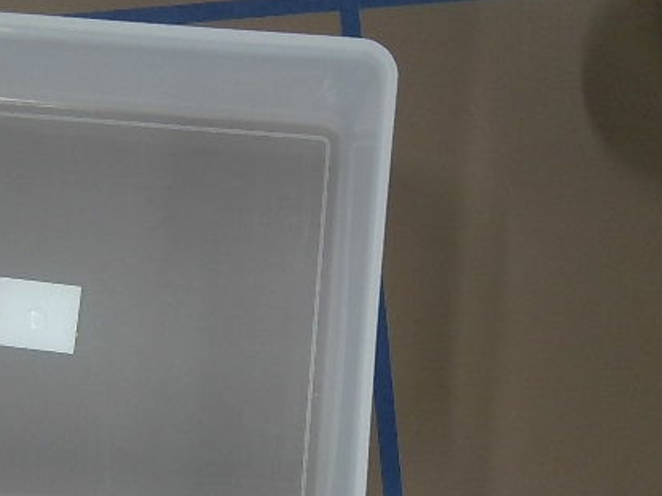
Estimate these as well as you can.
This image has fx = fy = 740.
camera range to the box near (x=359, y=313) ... 11.8 inches
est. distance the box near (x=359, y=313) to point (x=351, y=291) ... 1.0 inches
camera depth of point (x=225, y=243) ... 14.8 inches
